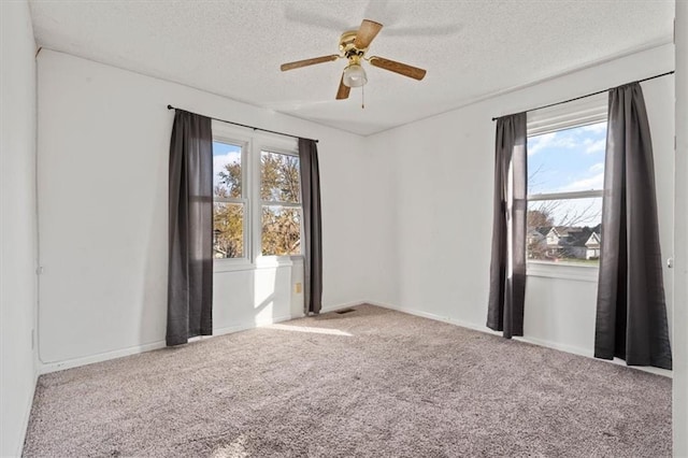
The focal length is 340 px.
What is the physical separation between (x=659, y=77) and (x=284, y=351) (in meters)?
3.80

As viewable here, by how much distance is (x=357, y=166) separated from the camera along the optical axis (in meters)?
4.98

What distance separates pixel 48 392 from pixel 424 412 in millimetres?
2503

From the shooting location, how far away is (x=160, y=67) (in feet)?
9.76

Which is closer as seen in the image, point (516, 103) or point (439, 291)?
point (516, 103)

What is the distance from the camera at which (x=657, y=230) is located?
2566mm

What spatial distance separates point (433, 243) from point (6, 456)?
3.86 metres

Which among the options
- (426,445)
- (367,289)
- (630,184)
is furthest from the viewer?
(367,289)

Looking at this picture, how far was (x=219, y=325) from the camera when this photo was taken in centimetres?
356

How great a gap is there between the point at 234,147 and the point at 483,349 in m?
3.33

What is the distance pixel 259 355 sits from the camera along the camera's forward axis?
3.00 metres

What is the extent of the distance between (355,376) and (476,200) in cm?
235

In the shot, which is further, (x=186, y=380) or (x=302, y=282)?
(x=302, y=282)

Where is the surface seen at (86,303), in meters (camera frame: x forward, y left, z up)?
(2.78, 2.12, -0.62)

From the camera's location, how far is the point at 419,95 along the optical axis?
3.56m

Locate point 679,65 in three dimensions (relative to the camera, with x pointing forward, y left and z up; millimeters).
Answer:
(713, -711, 347)

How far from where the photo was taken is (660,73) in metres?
2.61

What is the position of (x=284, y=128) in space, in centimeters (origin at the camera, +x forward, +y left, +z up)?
(416, 74, 124)

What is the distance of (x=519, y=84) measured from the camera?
10.9ft

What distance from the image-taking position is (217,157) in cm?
370

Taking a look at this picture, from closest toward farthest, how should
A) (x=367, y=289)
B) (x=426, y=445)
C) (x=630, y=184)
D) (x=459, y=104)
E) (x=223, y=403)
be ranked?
(x=426, y=445) → (x=223, y=403) → (x=630, y=184) → (x=459, y=104) → (x=367, y=289)

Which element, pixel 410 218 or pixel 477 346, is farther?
pixel 410 218

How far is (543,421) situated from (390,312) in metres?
2.58
